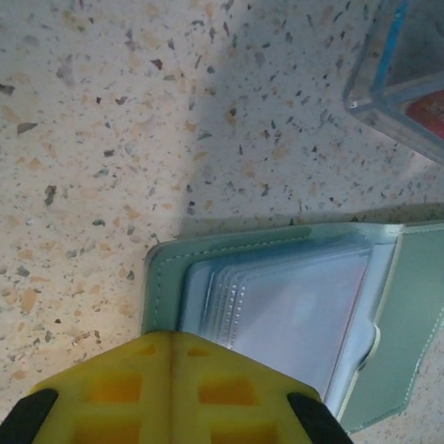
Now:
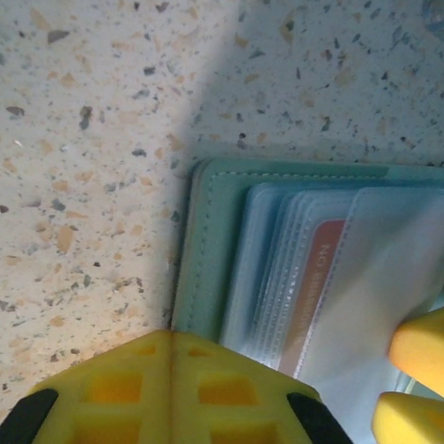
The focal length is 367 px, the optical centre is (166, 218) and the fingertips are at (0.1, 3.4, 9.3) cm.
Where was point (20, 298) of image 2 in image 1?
out of view
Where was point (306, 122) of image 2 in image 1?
[248, 190]
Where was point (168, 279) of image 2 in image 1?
[124, 330]
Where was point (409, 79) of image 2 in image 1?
[335, 151]
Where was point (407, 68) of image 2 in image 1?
[333, 142]
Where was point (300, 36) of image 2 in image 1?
[242, 119]
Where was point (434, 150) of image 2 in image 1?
[357, 207]
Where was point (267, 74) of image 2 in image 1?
[214, 152]
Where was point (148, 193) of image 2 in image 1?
[107, 257]
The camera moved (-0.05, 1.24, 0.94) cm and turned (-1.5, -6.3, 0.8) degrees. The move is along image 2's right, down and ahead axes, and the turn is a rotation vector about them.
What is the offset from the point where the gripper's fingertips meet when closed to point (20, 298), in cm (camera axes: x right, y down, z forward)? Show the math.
Same point in image 1: out of view, so can't triangulate
Depth by eye ~ 7.6 cm
Right of the camera = (x - centre x) * depth / focal length = (20 - 166) * 7.6 / 367 = -3.0 cm
Down from the camera = (y - centre y) * depth / focal length = (298 - 218) * 7.6 / 367 = 1.7 cm
Offset = (right, down, depth) - fingertips = (-3.0, 1.7, 7.6) - (0.1, 3.4, 9.3) = (-3.1, -1.7, -1.7) cm
Would the fingertips close on that exact spot? no
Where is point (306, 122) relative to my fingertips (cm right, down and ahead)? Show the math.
Same point in image 1: (248, 190)
Lens distortion: small
Without the rotation = (248, 190) rotated by (1.5, 6.3, -0.8) degrees = (291, 178)
Shift in y = 178 - 122 = 56 px
Pixels from centre = 178 - 218 = -40 px
Depth = (focal length * move down - pixels from centre * move ahead) / shift = (367 * 1.24 - (-40) * 0.94) / 56 = (455.08 - (-37.6)) / 56 = 492.68 / 56 = 8.8 cm
Right of the camera = (x - centre x) * depth / focal length = (306 - 166) * 8.8 / 367 = 3.4 cm
Down from the camera = (y - centre y) * depth / focal length = (122 - 218) * 8.8 / 367 = -2.3 cm
Offset = (right, down, depth) - fingertips = (3.4, -2.3, 8.8) - (0.1, 3.4, 9.3) = (3.3, -5.7, -0.5) cm
Would the fingertips close on that exact spot? no
